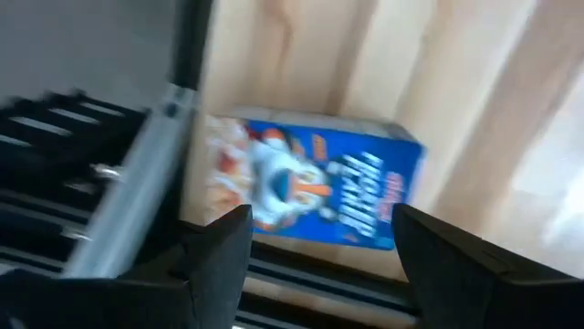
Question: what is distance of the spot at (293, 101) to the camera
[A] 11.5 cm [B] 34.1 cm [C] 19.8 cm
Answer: C

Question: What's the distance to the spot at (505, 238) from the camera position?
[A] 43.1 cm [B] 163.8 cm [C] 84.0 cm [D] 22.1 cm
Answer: D

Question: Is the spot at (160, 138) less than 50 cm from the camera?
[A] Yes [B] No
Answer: A

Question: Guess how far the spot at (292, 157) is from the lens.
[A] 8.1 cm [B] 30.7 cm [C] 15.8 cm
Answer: C

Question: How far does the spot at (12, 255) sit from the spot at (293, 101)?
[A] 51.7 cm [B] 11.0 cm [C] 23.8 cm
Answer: C

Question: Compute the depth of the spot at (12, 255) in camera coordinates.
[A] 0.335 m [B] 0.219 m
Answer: B

